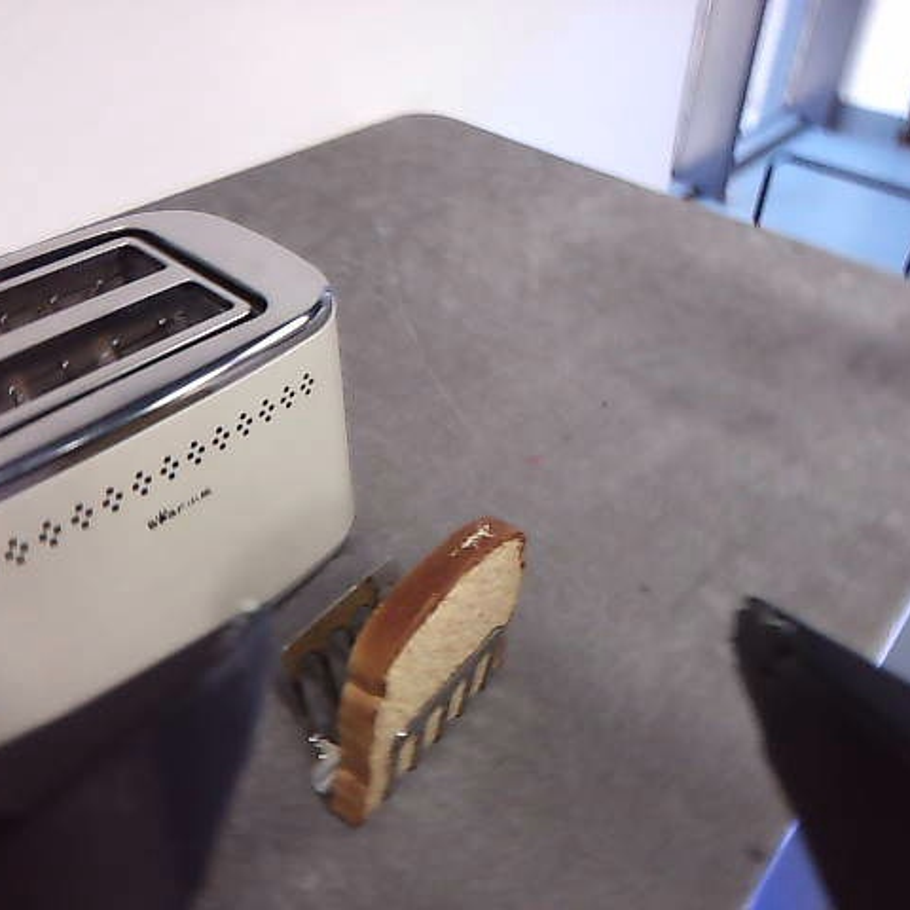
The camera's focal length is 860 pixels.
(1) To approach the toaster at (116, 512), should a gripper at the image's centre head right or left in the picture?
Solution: Left
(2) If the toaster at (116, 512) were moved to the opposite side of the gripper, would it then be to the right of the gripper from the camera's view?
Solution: Yes
